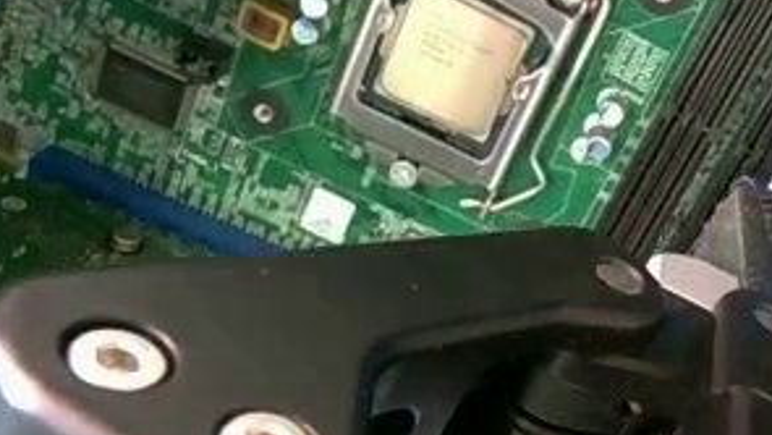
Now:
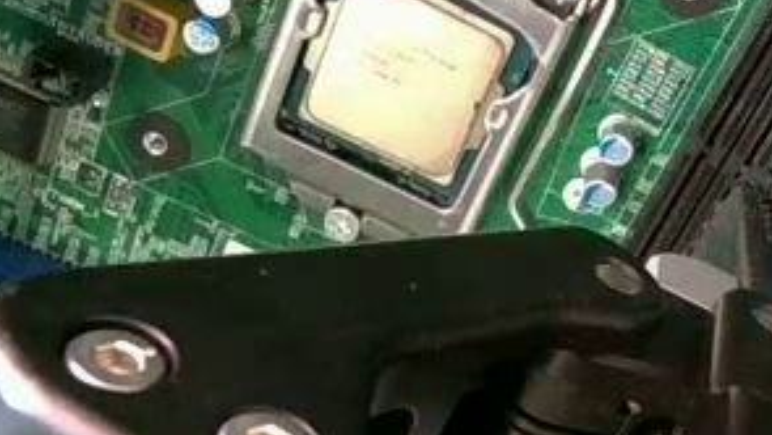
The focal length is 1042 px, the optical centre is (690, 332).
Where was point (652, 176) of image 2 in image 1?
[638, 135]
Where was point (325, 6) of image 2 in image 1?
[396, 8]
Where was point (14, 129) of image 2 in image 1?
[158, 103]
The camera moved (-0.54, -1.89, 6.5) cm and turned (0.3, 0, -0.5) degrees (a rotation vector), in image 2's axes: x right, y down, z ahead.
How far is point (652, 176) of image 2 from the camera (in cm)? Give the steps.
Match in image 1: (638, 135)
Lens distortion: small
Without the rotation = (638, 135) rotated by (-0.3, 0, 0.5) degrees = (640, 140)
Disparity in y = 140 - 176 = -36 px
Pixels from centre = 140 - 332 = -192 px
Depth = (focal length * move down - pixels from centre * move ahead) / disparity = (1042 * (-1.89) - (-192) * 6.5) / (-36) = (-1969.38 - (-1248)) / (-36) = -721.38 / (-36) = 20.0 cm
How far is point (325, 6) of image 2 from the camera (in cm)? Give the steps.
Match in image 1: (396, 8)
Lens distortion: small
Without the rotation = (396, 8) rotated by (-0.3, 0, 0.5) degrees = (399, 11)
Disparity in x = 399 - 325 = 74 px
Pixels from centre = 399 - 690 = -291 px
Depth = (focal length * move right - pixels from centre * move ahead) / disparity = (1042 * (-0.54) - (-291) * 6.5) / 74 = (-562.68 - (-1891.5)) / 74 = 1328.82 / 74 = 18.0 cm
